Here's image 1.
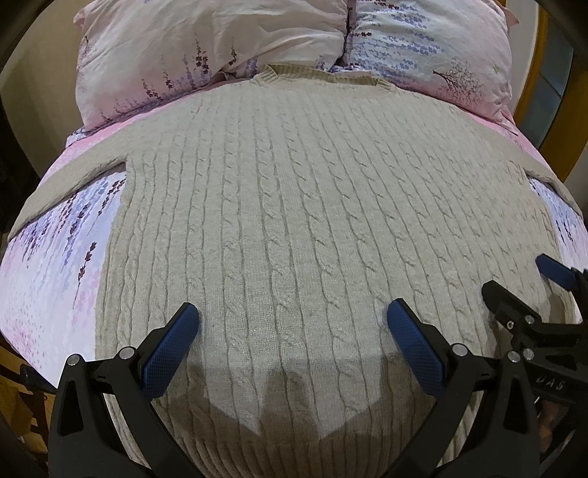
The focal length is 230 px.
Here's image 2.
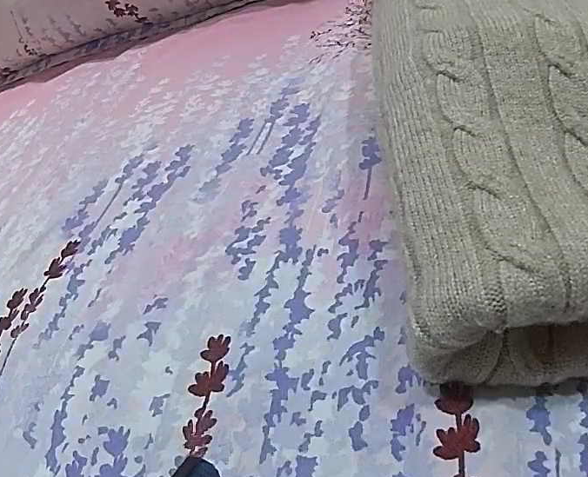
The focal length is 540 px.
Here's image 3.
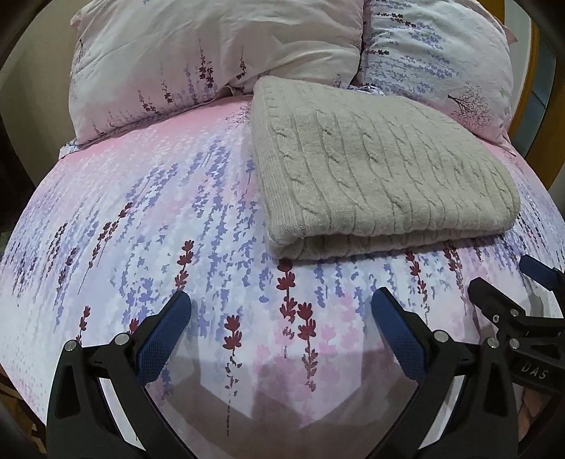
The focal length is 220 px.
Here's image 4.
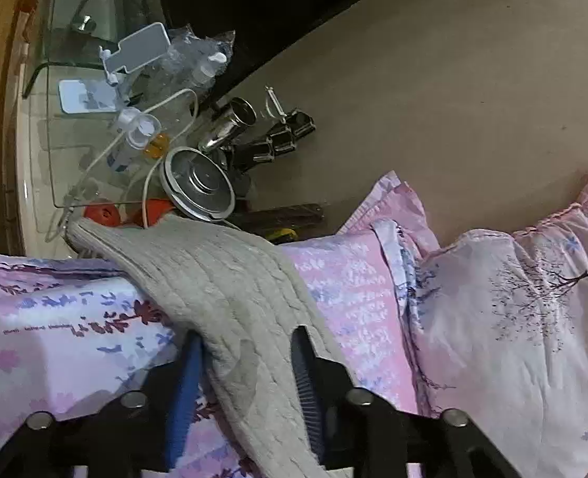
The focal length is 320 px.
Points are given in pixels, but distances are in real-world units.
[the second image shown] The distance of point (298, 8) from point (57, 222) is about 18.0 centimetres.
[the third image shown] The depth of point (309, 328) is 10.0 centimetres.
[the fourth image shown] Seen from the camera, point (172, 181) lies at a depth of 43.0 centimetres.
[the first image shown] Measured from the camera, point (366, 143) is 19.3 centimetres away.
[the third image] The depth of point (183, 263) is 12.6 centimetres.
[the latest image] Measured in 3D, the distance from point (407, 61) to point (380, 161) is 16.8 centimetres.
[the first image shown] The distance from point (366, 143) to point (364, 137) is 1.2 centimetres.
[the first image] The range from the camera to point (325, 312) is 11.2 centimetres.
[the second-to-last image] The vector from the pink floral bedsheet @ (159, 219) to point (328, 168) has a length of 12.7 centimetres.
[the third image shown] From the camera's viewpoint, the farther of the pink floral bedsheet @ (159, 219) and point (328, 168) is the pink floral bedsheet @ (159, 219).
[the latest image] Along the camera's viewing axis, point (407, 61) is 42.4 centimetres out.
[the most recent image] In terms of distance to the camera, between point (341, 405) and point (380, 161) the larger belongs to point (380, 161).
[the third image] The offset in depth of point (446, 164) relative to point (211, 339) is 3.2 centimetres.
